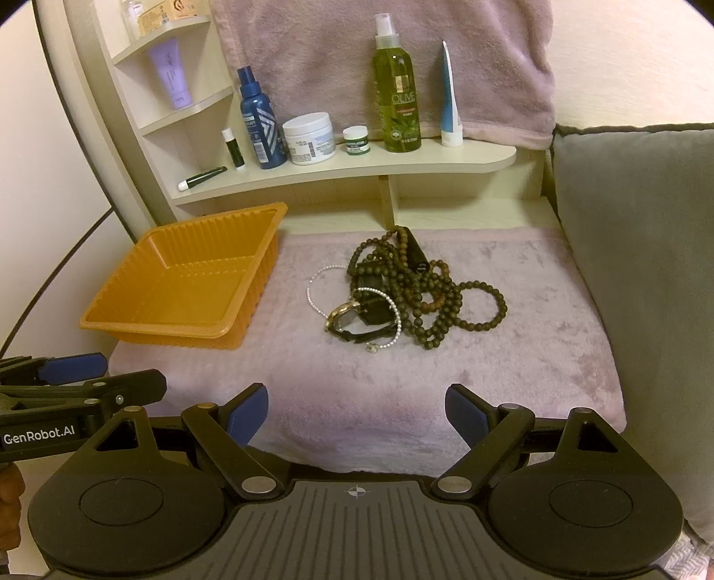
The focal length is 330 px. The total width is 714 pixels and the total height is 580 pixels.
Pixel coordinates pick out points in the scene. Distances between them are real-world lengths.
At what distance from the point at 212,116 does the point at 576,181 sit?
1.741ft

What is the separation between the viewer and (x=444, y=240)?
1.334ft

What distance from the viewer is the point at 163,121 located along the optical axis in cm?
35.7

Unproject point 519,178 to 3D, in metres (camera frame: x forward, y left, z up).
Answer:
(0.433, -0.250, 0.193)

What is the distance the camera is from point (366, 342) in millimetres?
327

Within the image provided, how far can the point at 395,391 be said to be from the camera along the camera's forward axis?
0.28 m

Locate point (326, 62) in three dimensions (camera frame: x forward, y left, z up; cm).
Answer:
(34.9, 3.5, 31.6)

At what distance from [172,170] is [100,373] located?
383 mm

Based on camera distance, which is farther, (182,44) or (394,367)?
(182,44)

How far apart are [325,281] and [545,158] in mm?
370

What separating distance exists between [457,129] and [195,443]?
423mm

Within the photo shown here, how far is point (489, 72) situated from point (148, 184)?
632mm

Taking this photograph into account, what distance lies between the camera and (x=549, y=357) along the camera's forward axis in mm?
273

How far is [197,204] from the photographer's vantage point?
0.51 metres

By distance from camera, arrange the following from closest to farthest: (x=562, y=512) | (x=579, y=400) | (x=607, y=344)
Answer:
(x=562, y=512) < (x=579, y=400) < (x=607, y=344)

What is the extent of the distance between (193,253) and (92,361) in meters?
0.32

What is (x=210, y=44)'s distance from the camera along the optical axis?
345 mm

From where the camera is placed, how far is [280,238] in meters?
0.48

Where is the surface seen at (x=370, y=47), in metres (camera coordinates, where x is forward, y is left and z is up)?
(0.327, -0.021, 0.325)

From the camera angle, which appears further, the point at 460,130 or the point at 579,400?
the point at 460,130

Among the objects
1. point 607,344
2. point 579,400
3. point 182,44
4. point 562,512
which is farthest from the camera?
point 182,44

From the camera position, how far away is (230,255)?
0.47 m

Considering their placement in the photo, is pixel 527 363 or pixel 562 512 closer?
pixel 562 512
